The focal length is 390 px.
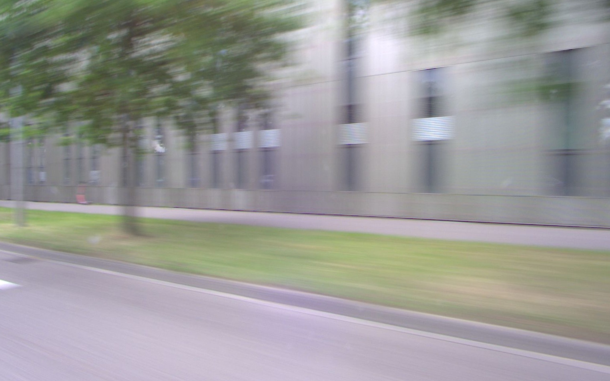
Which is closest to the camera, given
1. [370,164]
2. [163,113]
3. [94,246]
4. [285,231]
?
[94,246]

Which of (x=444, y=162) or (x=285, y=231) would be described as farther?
(x=444, y=162)

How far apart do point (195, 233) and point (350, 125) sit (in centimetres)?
664

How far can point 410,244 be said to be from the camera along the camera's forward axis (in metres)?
8.39

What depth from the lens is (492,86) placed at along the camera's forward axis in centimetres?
1116

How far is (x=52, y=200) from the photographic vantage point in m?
22.9

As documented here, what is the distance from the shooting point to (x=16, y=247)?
8513mm

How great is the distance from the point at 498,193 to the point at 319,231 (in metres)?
5.26

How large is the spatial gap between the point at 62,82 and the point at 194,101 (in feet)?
12.1

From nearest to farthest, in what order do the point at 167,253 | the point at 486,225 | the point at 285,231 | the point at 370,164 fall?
the point at 167,253 < the point at 285,231 < the point at 486,225 < the point at 370,164

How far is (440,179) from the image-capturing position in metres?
12.0

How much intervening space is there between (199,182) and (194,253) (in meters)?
10.2

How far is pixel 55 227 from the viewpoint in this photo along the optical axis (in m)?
11.1

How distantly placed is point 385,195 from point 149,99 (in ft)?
25.5

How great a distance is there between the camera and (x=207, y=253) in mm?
7349

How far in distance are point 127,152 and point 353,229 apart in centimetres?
594

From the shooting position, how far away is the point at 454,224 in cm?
1148

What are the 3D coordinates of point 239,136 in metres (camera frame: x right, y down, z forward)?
(-2.68, -2.14, 16.01)

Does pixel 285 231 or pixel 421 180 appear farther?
pixel 421 180

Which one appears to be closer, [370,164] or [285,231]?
[285,231]

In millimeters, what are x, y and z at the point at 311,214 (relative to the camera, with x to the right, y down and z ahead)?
(212, 829, 14237)

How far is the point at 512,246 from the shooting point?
793 cm

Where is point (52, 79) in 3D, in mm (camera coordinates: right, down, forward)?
(-6311, -2661, 9538)
